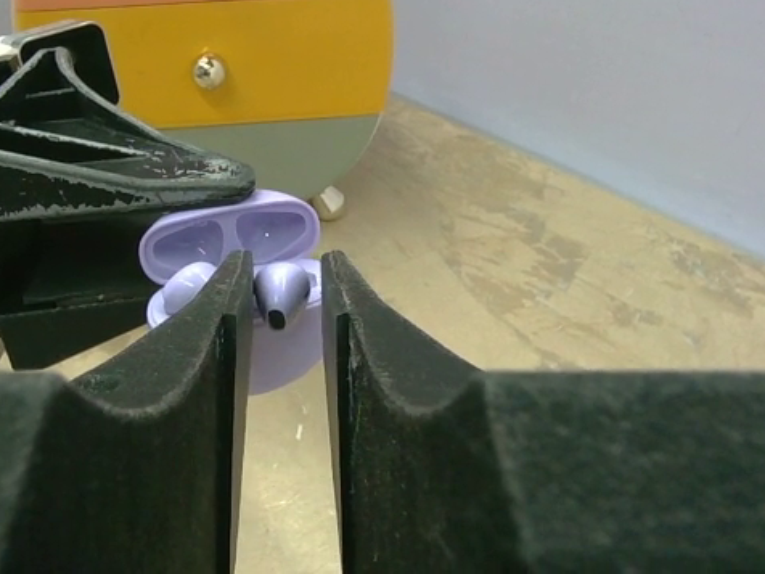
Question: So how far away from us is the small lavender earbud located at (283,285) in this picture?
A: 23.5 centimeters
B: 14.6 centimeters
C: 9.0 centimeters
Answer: B

